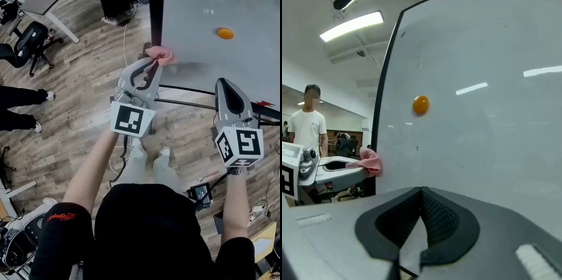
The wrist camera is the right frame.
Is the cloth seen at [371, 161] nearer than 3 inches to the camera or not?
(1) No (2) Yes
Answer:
(1) No
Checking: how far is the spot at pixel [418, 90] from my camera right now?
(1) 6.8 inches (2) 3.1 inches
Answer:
(1) 6.8 inches
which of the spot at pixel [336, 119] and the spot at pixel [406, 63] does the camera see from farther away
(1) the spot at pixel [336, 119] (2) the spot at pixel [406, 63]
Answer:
(1) the spot at pixel [336, 119]
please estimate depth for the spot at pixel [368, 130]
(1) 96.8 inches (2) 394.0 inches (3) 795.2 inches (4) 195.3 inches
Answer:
(4) 195.3 inches
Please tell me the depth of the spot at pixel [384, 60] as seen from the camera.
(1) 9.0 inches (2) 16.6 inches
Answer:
(1) 9.0 inches
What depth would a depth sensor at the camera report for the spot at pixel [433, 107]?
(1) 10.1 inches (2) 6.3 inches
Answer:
(2) 6.3 inches
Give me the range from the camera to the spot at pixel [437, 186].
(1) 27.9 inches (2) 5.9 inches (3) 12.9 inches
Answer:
(2) 5.9 inches
